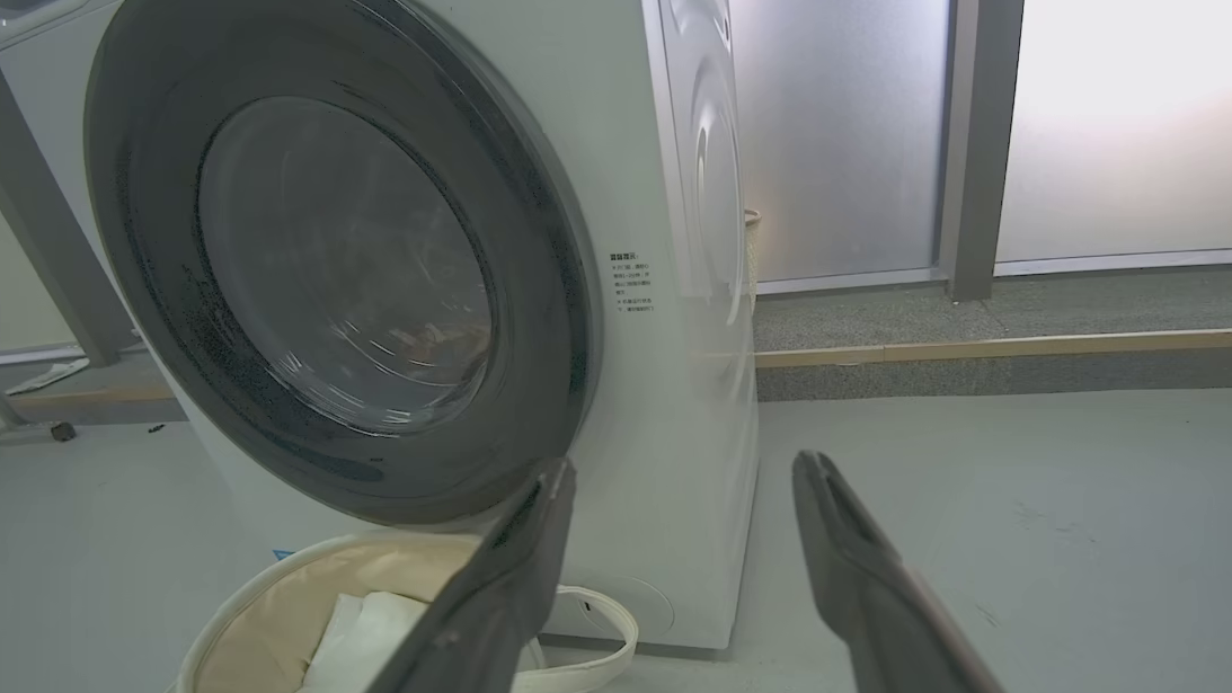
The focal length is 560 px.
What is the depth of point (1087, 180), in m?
1.19
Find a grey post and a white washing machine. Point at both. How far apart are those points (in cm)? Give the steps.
Grey post: pixel (969, 212), depth: about 118.1 cm
White washing machine: pixel (328, 294), depth: about 59.1 cm
Difference across the image: about 103.1 cm
Depth difference = 118.1 - 59.1 = 59.0 cm
Total distance = sqrt(difference across the image^2 + depth difference^2) = sqrt(103.1^2 + 59.0^2) = 118.8 cm
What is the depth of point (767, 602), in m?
0.73
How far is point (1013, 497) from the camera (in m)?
0.85
